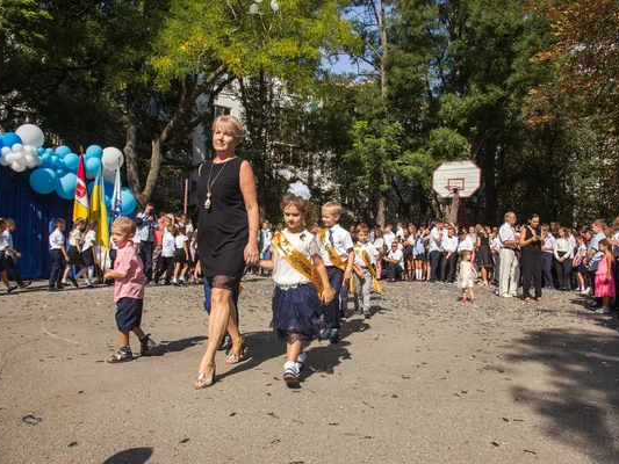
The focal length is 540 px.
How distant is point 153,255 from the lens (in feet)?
50.6

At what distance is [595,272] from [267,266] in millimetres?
9575

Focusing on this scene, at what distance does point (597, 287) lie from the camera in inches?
449

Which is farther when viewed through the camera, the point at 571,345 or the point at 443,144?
the point at 443,144

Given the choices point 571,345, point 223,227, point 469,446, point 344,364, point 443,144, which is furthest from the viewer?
point 443,144

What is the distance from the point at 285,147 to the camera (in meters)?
32.0

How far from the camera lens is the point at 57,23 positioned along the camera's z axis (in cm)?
1807

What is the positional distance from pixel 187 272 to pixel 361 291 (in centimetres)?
764

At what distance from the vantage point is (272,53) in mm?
18745

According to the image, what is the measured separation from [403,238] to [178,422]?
57.9 ft

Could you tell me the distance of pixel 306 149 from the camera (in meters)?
32.3

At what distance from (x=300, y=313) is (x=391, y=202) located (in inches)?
1312

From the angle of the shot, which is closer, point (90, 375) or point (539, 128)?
point (90, 375)

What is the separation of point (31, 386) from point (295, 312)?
229cm

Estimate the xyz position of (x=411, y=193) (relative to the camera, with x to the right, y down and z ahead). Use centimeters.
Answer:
(691, -263, 3629)

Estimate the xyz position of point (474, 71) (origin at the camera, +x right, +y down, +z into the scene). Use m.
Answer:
(8.63, -8.42, 28.08)

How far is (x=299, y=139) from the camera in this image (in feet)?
104

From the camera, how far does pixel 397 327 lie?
321 inches

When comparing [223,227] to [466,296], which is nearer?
[223,227]

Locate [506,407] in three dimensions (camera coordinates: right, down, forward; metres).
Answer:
(1.59, 1.42, 4.32)

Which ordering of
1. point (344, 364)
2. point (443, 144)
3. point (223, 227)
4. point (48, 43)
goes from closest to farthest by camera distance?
point (223, 227), point (344, 364), point (48, 43), point (443, 144)

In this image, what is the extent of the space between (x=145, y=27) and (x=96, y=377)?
17.1m

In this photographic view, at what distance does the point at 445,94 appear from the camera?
28.7 meters
